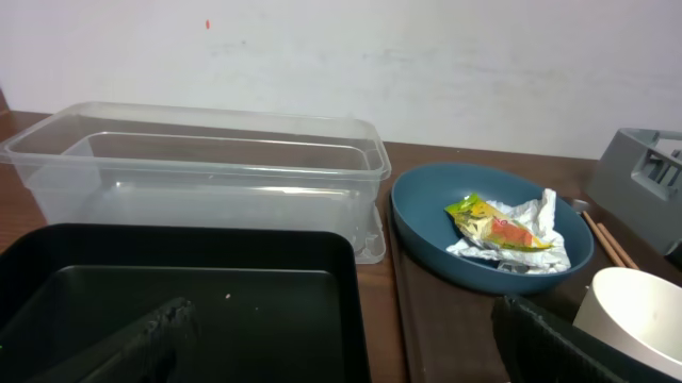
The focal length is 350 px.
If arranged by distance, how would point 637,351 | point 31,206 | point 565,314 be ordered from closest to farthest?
point 637,351, point 565,314, point 31,206

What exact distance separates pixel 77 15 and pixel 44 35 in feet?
0.223

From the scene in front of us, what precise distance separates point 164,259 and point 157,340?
0.868 ft

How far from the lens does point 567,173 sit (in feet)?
1.893

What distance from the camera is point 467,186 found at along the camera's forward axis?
443mm

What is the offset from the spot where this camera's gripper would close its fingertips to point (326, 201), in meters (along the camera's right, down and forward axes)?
(-0.014, -0.025, 0.217)

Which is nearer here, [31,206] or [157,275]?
[157,275]

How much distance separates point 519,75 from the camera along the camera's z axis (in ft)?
1.840

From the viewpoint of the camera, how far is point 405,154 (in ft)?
1.903

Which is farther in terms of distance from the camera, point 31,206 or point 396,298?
point 31,206

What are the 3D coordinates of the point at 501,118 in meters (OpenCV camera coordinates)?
(0.274, -0.129, 0.600)

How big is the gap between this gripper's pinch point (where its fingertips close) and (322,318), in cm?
20.2

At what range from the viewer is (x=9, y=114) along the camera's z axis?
57.8 cm

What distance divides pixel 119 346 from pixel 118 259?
28.9cm

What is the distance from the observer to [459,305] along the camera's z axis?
308mm

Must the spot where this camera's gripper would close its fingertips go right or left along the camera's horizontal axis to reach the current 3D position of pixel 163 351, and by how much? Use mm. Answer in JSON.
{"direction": "left", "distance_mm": 41}

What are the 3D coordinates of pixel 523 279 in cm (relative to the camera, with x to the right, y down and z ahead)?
(15.0, 7.2, 28.6)

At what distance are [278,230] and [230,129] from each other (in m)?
0.153

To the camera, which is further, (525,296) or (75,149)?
(75,149)

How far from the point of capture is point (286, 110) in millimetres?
593

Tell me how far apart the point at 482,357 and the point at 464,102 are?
43.6 centimetres

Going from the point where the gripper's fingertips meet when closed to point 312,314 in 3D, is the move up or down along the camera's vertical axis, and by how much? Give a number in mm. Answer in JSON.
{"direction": "down", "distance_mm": 68}

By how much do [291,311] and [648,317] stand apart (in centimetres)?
25.9

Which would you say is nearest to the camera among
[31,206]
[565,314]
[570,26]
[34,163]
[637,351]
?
[637,351]

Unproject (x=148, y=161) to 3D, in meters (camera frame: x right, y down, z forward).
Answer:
(-0.158, -0.025, 0.278)

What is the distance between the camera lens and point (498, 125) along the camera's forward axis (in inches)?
23.88

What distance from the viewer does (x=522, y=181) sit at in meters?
0.422
